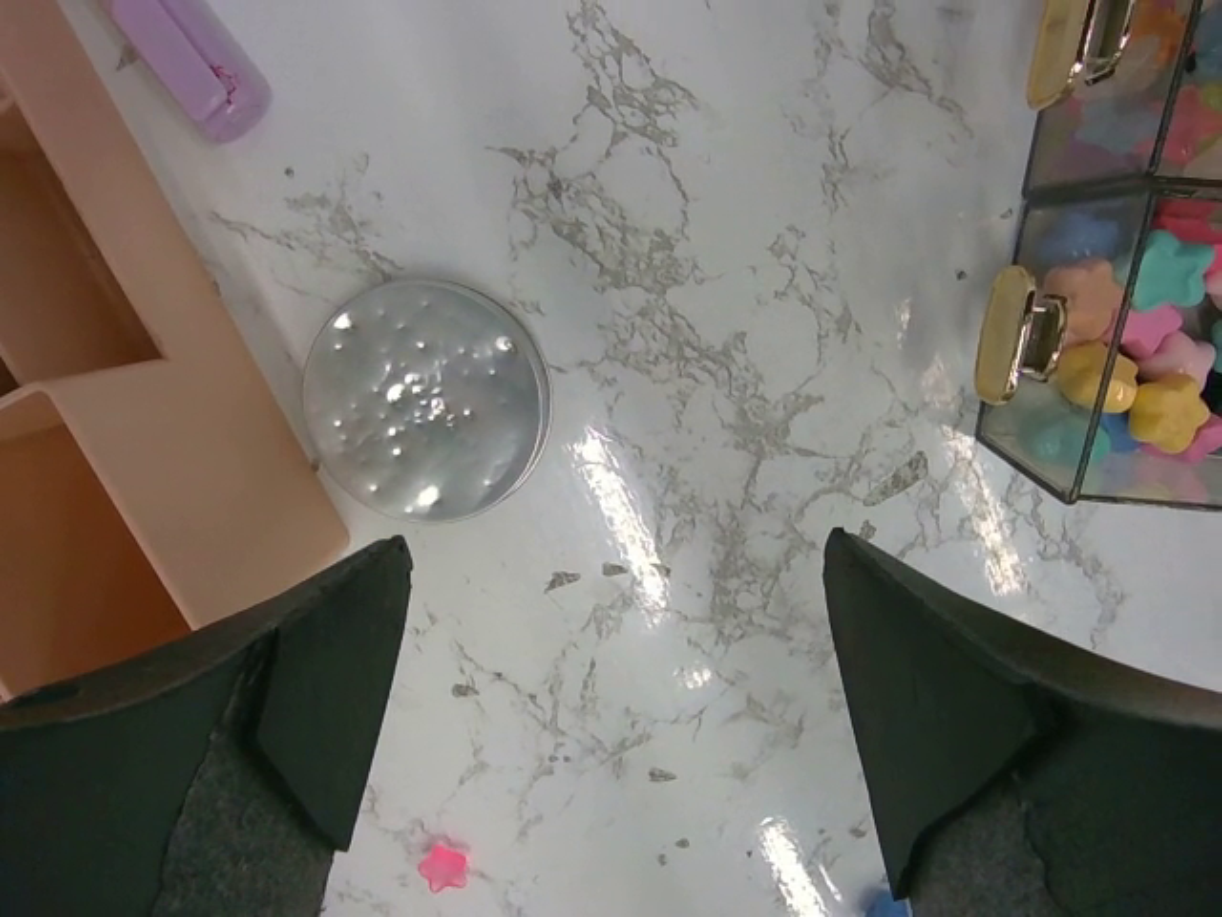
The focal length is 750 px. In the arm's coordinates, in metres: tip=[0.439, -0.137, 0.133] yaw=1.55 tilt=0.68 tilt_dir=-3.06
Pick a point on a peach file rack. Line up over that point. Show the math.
Peach file rack: at (163, 501)
Where the gripper would land: (646, 447)
Error right in the picture ~ -0.125 m
Error up in the picture ~ -0.002 m
Picture right, in the arm's axes = (cos(yaw), sin(yaw)) = (cos(1.55), sin(1.55)) = (0.021, 1.000)
Picture up, in the arm's axes = (-sin(yaw), cos(yaw)) = (-1.000, 0.021)
Move = error right * picture right + error up * picture up = -0.125 * (0.021, 1.000) + (-0.002) * (-1.000, 0.021) = (-0.001, -0.125) m
New position = tip + move = (0.439, -0.137) + (-0.001, -0.125) = (0.438, -0.262) m
Length of the move = sqrt((-0.001)**2 + (-0.125)**2) = 0.125 m
Lined up before the move (within 0.02 m)? 0.125 >= 0.02, so no
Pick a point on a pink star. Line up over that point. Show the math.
Pink star: at (443, 868)
Where the gripper would land: (646, 447)
Error right in the picture ~ -0.087 m
Error up in the picture ~ -0.186 m
Picture right, in the arm's axes = (cos(yaw), sin(yaw)) = (cos(1.55), sin(1.55)) = (0.021, 1.000)
Picture up, in the arm's axes = (-sin(yaw), cos(yaw)) = (-1.000, 0.021)
Move = error right * picture right + error up * picture up = -0.087 * (0.021, 1.000) + (-0.186) * (-1.000, 0.021) = (0.184, -0.091) m
New position = tip + move = (0.439, -0.137) + (0.184, -0.091) = (0.623, -0.228) m
Length of the move = sqrt(0.184**2 + (-0.091)**2) = 0.205 m
Lined up before the move (within 0.02 m)? 0.205 >= 0.02, so no
